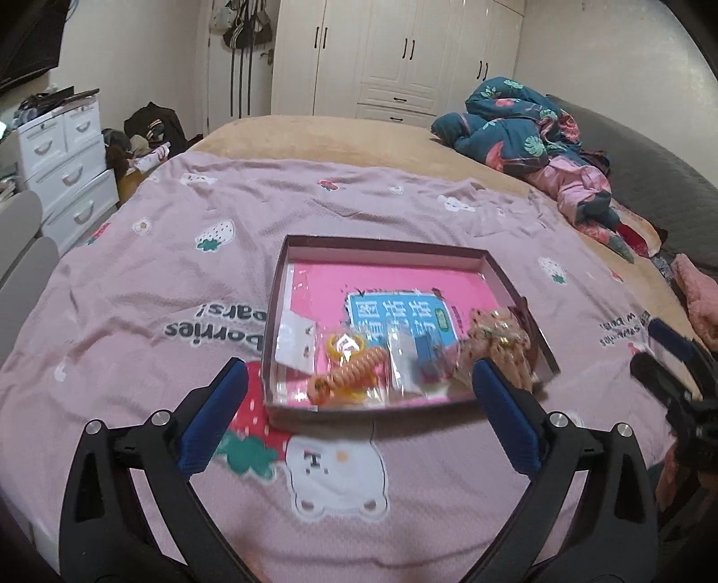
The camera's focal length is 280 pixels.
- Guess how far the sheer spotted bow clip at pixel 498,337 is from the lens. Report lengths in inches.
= 9.1
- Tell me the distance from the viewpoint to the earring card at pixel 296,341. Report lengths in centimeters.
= 25.4
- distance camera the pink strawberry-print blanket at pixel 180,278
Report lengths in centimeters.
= 29.2
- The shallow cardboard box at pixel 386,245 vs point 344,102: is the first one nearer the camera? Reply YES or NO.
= YES
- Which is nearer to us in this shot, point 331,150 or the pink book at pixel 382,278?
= pink book at pixel 382,278
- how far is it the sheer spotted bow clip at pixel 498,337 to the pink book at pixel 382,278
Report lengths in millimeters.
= 175
